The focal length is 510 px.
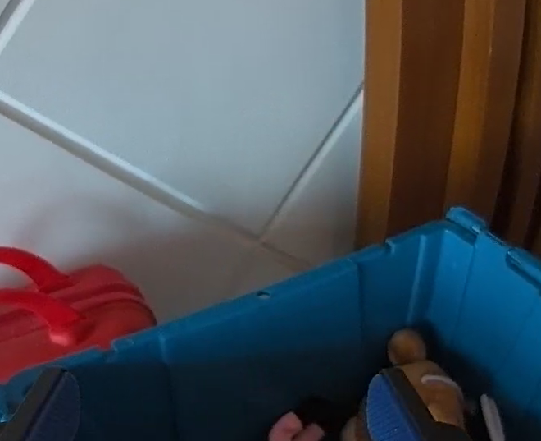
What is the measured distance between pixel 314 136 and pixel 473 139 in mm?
218

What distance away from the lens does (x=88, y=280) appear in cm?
47.5

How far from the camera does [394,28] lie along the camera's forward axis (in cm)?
52.7

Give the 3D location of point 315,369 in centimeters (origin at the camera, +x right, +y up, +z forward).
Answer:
(4.0, -12.7, 41.9)

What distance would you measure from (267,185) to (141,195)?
177mm

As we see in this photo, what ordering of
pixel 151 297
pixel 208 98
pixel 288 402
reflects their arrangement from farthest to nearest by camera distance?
pixel 151 297 → pixel 208 98 → pixel 288 402

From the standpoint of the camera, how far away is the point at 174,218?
60.5 cm

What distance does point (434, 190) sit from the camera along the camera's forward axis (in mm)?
690

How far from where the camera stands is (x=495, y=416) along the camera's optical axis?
15.32 inches

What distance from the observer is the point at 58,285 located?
0.457 m

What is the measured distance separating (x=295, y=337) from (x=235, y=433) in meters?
0.102

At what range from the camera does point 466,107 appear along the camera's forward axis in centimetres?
62.6

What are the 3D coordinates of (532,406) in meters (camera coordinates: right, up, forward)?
(0.228, -0.155, 0.372)

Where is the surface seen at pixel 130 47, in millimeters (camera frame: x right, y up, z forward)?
(-140, 179, 483)

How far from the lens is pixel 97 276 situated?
48.4cm

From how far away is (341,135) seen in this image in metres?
0.704

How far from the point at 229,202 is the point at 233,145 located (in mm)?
76

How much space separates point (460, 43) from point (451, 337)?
36.9cm

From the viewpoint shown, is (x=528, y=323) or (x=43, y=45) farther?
(x=43, y=45)

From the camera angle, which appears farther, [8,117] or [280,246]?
[280,246]

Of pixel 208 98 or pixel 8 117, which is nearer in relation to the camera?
pixel 8 117

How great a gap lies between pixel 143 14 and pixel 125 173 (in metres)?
0.176

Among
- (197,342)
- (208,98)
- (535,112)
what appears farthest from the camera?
(535,112)
